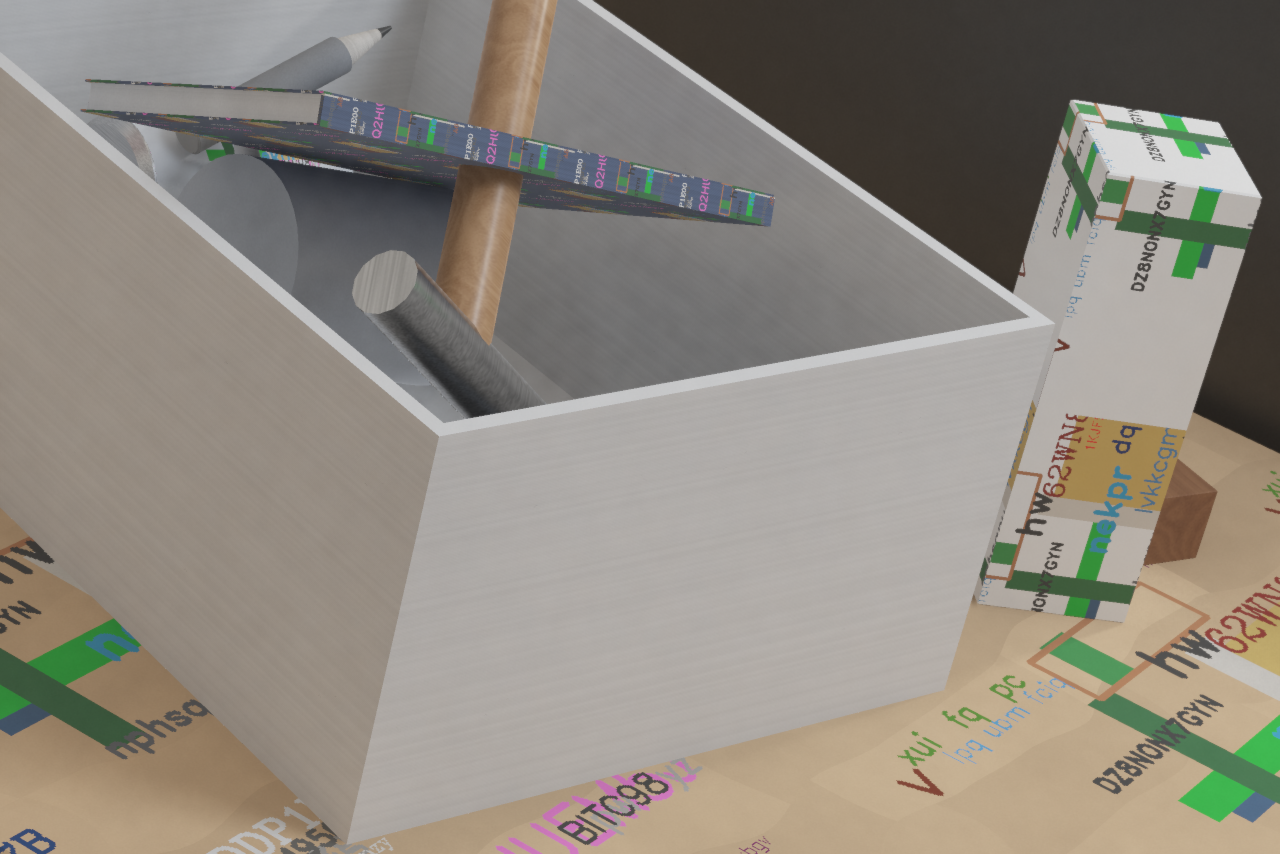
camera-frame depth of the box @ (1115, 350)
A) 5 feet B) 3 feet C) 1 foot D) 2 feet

A

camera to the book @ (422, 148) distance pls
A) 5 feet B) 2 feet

A

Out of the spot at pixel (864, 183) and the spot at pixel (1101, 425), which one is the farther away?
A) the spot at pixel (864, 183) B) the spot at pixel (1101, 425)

A

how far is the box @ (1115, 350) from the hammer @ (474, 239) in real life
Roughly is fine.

1 foot

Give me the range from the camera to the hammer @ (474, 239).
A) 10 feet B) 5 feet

B

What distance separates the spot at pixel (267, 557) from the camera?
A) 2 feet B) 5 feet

B

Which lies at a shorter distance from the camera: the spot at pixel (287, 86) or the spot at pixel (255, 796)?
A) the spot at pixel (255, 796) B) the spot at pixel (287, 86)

A

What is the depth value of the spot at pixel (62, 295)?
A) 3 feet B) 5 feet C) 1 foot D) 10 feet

B

